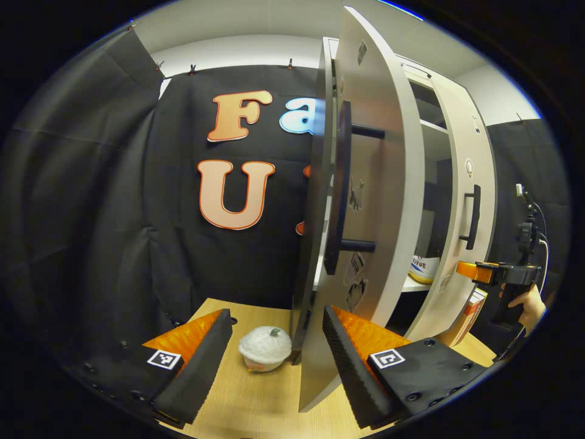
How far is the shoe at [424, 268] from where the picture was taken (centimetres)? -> 38.8cm
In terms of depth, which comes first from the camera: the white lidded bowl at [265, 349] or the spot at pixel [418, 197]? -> The spot at pixel [418, 197]
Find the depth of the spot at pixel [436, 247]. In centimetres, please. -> 59.6cm
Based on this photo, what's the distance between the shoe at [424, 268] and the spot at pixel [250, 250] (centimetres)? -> 62.4cm
